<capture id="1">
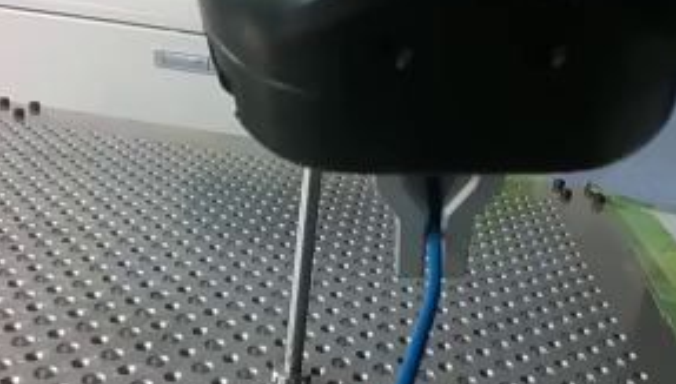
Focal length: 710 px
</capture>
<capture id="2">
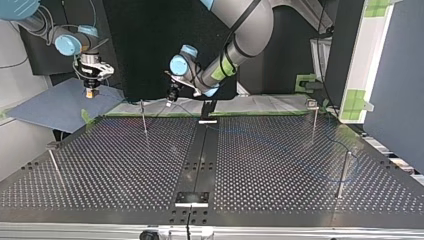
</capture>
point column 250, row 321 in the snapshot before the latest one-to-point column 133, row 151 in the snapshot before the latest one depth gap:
0.241 m
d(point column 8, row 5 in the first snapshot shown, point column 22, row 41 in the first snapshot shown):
0.056 m
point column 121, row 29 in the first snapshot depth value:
1.146 m
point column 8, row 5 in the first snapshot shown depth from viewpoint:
1.162 m
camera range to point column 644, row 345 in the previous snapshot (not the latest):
0.384 m
